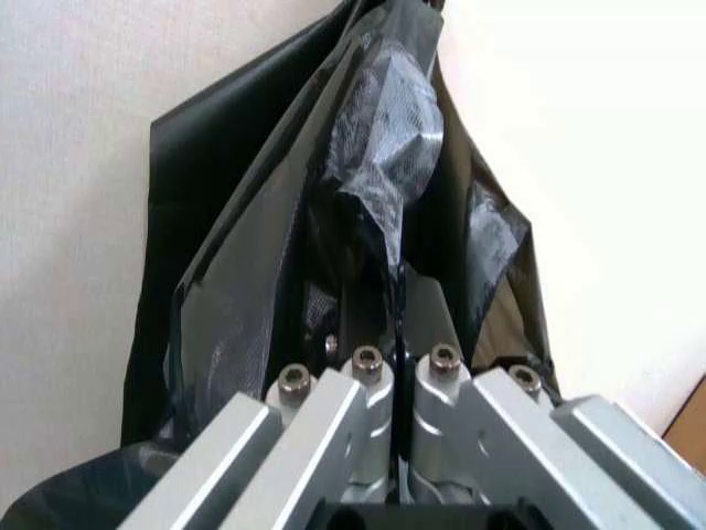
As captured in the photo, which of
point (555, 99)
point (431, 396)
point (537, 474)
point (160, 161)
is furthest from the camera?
point (555, 99)

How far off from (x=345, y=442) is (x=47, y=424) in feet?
1.015

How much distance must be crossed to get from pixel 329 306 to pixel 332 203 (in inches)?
1.04

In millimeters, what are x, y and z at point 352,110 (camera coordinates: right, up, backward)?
(1, 38, -117)

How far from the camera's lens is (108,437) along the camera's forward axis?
0.299 meters

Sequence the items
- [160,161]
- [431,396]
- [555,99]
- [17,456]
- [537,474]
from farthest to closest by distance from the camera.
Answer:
[555,99] → [17,456] → [160,161] → [431,396] → [537,474]

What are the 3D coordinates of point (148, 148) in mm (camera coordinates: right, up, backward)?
(-130, 57, -228)

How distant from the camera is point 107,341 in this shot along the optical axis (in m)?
0.267

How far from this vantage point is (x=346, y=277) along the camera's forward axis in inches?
4.69

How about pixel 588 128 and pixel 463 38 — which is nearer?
pixel 463 38

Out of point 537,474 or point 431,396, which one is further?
point 431,396

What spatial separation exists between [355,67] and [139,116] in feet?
0.541

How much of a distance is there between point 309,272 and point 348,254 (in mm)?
16

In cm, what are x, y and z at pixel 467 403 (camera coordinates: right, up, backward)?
(2.6, -2.3, -8.0)

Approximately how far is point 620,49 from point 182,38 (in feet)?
1.473

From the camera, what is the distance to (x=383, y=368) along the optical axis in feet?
0.306

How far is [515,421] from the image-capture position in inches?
2.70

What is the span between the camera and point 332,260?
0.121 meters

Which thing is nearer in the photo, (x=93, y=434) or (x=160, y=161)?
(x=160, y=161)

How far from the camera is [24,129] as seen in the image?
199mm

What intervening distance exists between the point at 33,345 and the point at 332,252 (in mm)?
252

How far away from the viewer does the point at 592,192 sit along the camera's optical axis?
1.461ft

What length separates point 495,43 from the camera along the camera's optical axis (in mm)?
320
